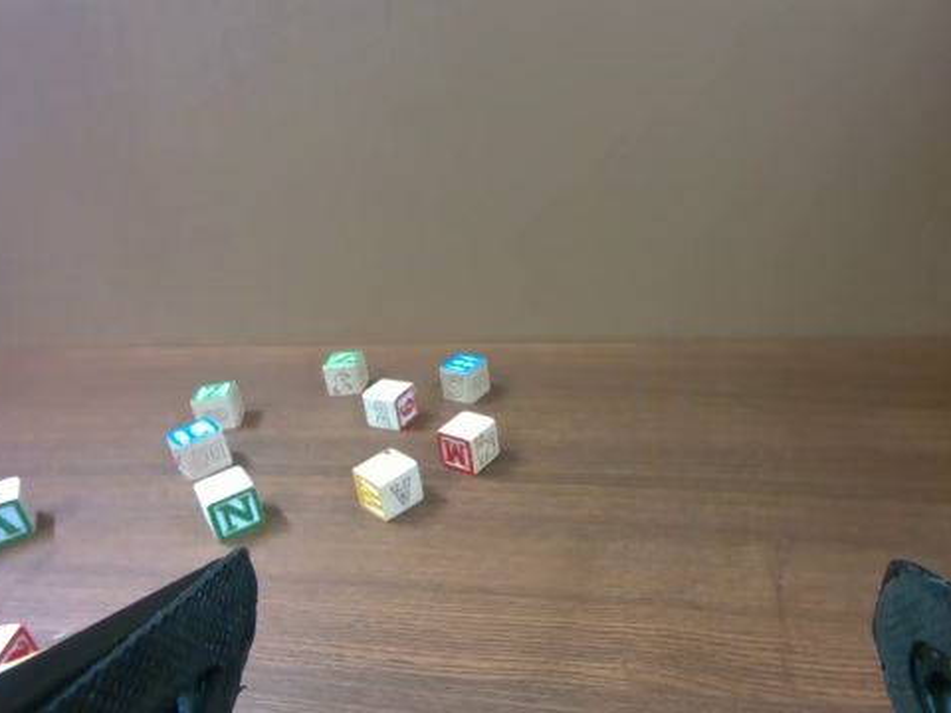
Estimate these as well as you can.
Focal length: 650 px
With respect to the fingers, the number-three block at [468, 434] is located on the left.
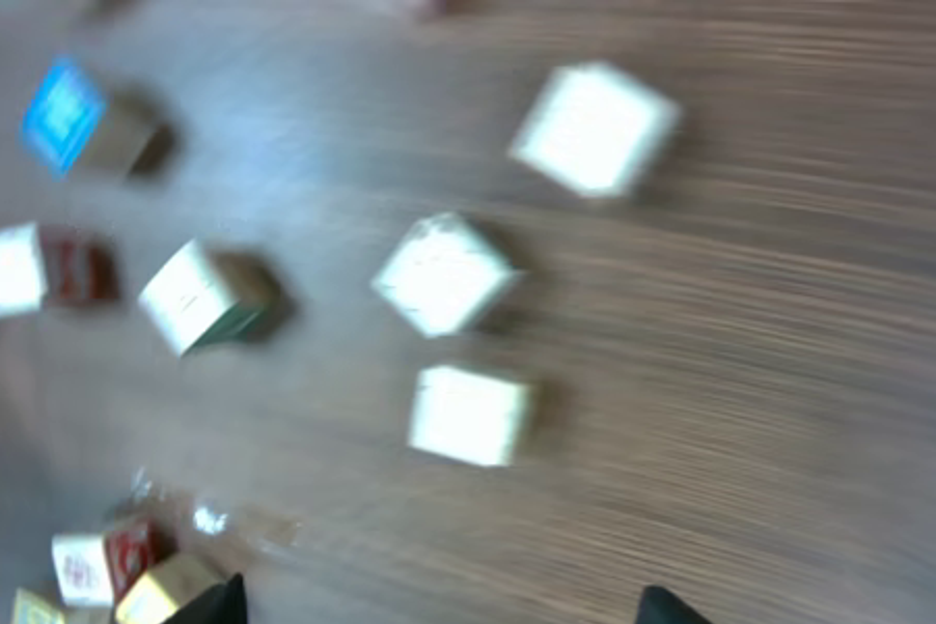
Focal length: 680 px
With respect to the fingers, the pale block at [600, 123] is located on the right.
